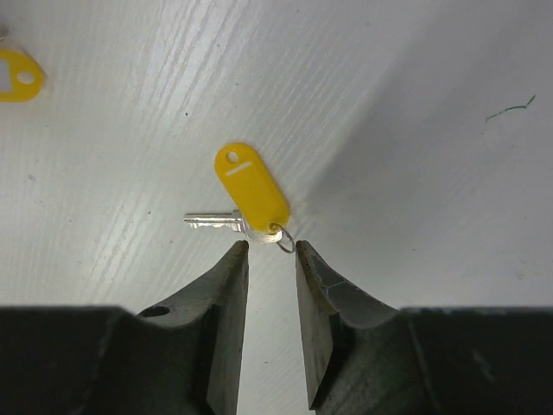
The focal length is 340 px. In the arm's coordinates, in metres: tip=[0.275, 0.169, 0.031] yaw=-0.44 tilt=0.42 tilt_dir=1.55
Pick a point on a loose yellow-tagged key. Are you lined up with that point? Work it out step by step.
Loose yellow-tagged key: pixel (252, 197)
Going straight down, the gripper lands at: (279, 223)
Offset right in the picture ≈ -0.013 m
Offset up in the picture ≈ 0.014 m
Picture right, in the arm's axes = (cos(yaw), sin(yaw)) = (cos(-0.44), sin(-0.44)) = (0.905, -0.426)
Picture up, in the arm's axes = (-sin(yaw), cos(yaw)) = (0.426, 0.905)
Move = offset right × picture right + offset up × picture up = -0.013 × (0.905, -0.426) + 0.014 × (0.426, 0.905) = (-0.006, 0.018) m
New position = tip + move = (0.275, 0.169) + (-0.006, 0.018) = (0.269, 0.187) m
Distance to move = √((-0.006)² + 0.018²) = 0.019 m
Lined up (within 0.02 m)? 0.019 < 0.02, so yes
